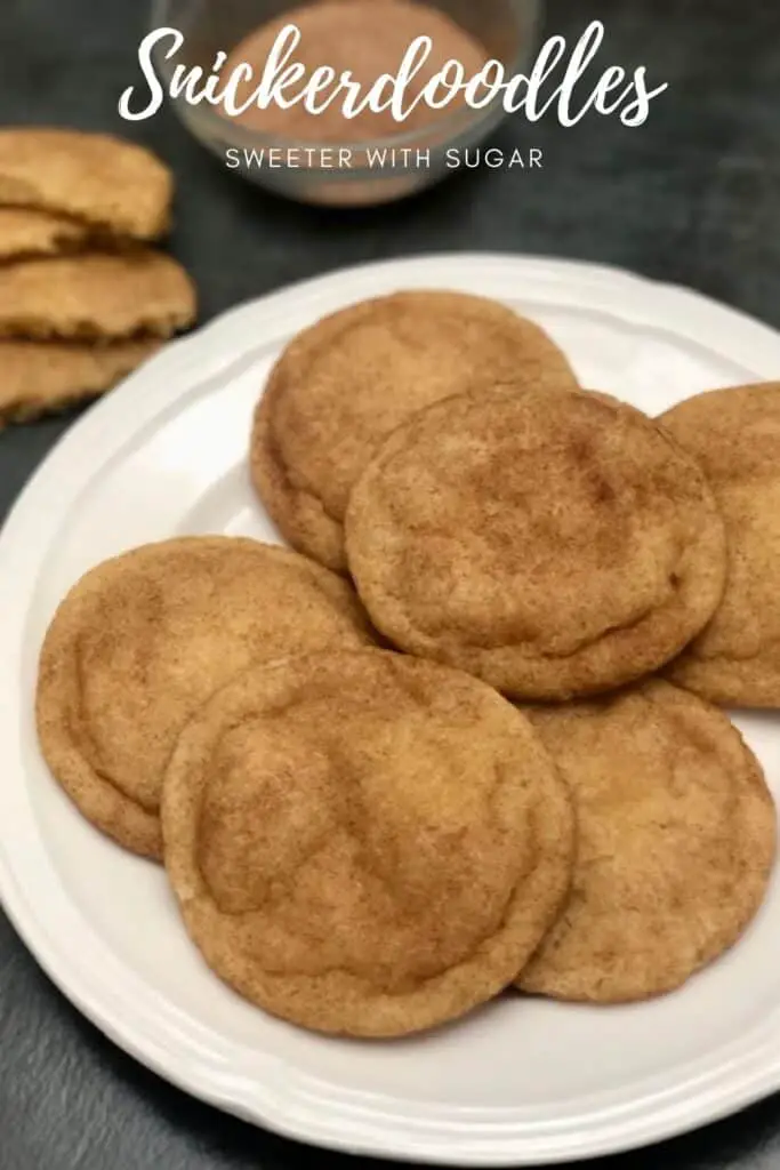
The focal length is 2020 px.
For the cookie located at (367,840) versus point (1,561), the deeper object is point (1,561).
Going straight from the cookie located at (367,840) to point (656,608) covers 0.079 m.
Point (656,608) sits 0.427 m from the camera.
Measured in 3D, the distance from point (46,916) to point (374,513) is 0.110 m.
In this image, the depth of point (46,916) is roughly 0.423 m.
